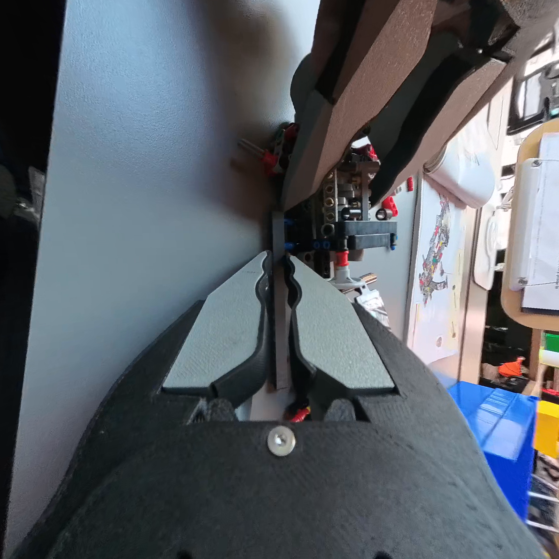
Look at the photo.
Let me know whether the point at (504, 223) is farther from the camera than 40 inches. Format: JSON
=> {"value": false}
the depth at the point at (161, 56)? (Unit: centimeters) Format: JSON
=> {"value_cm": 10.8}
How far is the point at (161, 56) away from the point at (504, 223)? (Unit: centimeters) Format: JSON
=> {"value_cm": 76.1}
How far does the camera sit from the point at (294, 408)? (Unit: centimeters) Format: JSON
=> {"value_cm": 17.8}
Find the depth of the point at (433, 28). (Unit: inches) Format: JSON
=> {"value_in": 4.4}
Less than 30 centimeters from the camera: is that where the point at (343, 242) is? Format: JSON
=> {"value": true}
